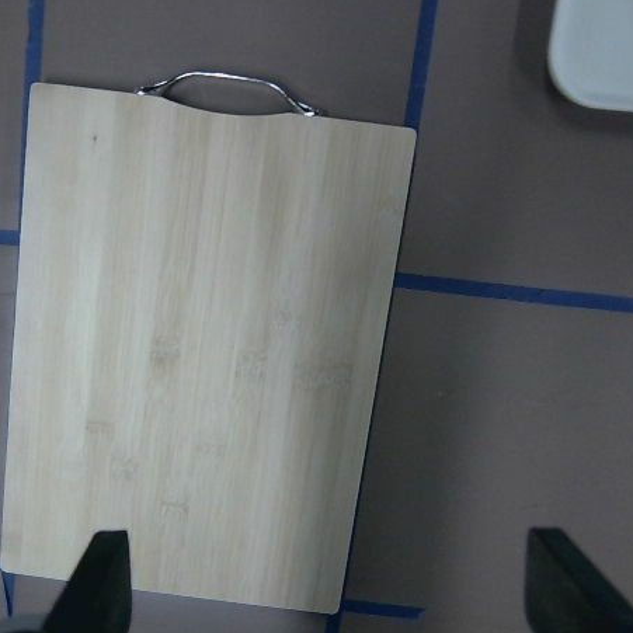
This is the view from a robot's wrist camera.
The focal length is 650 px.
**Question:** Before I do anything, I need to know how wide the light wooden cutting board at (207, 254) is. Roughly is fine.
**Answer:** 241 mm

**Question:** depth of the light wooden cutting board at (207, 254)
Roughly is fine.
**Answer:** 419 mm

